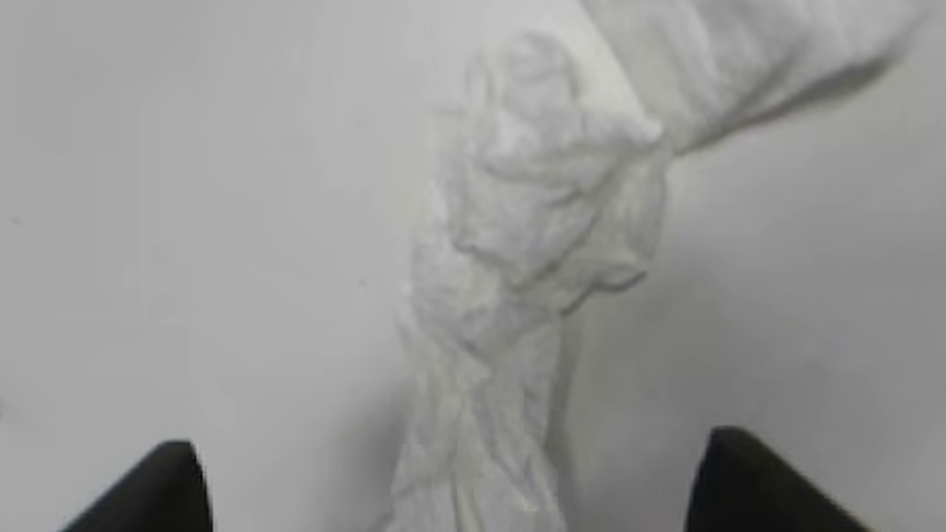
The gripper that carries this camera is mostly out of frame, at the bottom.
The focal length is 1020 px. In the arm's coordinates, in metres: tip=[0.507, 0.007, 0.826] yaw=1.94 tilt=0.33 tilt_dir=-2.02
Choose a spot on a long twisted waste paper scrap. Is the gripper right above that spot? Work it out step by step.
Long twisted waste paper scrap: pixel (508, 407)
Where the gripper would land: (500, 430)
Gap right in the image ~ 0.001 m
Gap up in the image ~ 0.004 m
Image right, in the arm's axes = (cos(yaw), sin(yaw)) = (cos(1.94), sin(1.94)) = (-0.361, 0.933)
Image up, in the arm's axes = (-sin(yaw), cos(yaw)) = (-0.933, -0.361)
Move = gap right * image right + gap up * image up = 0.001 * (-0.361, 0.933) + 0.004 * (-0.933, -0.361) = (-0.004, -0.001) m
Goal = tip + move = (0.507, 0.007) + (-0.004, -0.001) = (0.503, 0.006) m
Length of the move = sqrt((-0.004)**2 + (-0.001)**2) = 0.004 m
Lined up (within 0.02 m)? 0.004 < 0.02, so yes
